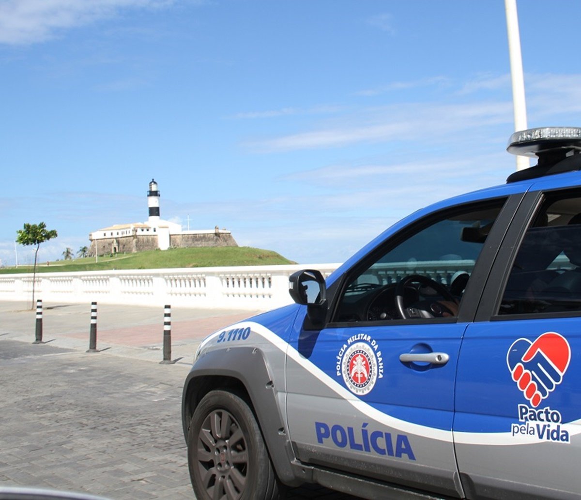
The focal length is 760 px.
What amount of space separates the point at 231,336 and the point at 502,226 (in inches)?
81.9

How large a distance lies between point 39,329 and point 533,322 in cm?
1615

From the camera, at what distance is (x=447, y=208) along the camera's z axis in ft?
13.3

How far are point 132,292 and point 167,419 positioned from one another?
70.2ft

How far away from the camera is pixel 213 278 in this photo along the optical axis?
24547 mm

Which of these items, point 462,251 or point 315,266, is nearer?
point 462,251

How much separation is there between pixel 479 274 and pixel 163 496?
324 centimetres

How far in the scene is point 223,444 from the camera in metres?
4.90

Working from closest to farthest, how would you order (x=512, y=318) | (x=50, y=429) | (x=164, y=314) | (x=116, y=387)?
1. (x=512, y=318)
2. (x=50, y=429)
3. (x=116, y=387)
4. (x=164, y=314)

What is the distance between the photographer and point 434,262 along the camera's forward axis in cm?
426

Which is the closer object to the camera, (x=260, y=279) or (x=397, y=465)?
(x=397, y=465)

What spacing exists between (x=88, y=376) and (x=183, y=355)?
2.39 metres

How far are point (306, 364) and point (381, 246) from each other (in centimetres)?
80

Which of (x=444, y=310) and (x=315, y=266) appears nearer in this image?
(x=444, y=310)

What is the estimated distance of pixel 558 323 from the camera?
10.5 ft

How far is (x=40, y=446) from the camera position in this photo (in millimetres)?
7375

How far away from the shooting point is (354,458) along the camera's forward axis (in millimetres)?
4051

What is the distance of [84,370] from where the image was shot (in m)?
12.9

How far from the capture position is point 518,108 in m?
10.6

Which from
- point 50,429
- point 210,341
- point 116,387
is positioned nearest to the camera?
point 210,341

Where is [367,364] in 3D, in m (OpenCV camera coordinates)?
(0.41, 0.60, 3.96)

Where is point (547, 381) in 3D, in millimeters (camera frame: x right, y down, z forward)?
(1077, 550, 3166)

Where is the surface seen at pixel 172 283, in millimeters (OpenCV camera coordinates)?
(-4207, 1192, 26953)
